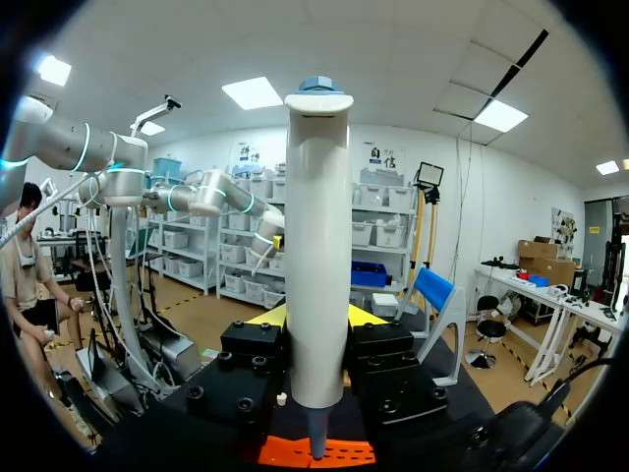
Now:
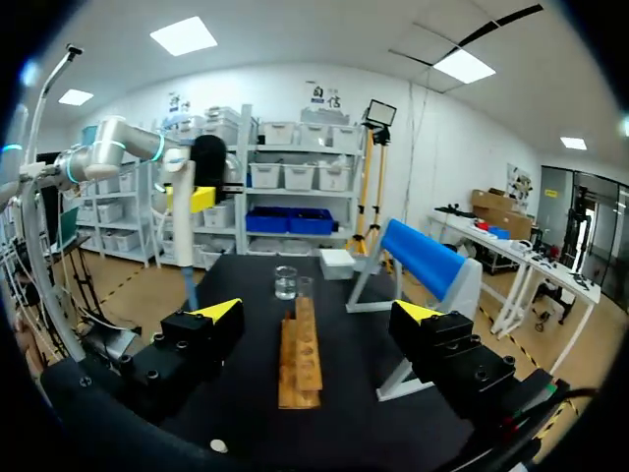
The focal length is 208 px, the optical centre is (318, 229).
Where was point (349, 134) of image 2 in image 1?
[403, 194]
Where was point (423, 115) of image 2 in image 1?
[469, 171]
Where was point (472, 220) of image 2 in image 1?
[514, 271]
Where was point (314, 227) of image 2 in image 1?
[370, 279]
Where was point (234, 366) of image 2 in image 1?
hidden
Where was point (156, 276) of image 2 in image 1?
[214, 304]
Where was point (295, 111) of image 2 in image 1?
[355, 171]
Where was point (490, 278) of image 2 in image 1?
[532, 329]
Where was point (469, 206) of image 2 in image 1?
[515, 257]
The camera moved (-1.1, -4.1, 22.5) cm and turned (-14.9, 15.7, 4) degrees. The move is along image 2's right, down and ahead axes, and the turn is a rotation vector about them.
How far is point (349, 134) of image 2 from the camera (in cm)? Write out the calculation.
Match in image 1: (403, 194)
Lens distortion: too large to triangulate
Depth ≈ 182.9 cm
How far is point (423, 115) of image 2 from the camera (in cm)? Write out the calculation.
Match in image 1: (469, 171)
Lens distortion: too large to triangulate
Depth ≈ 232.7 cm
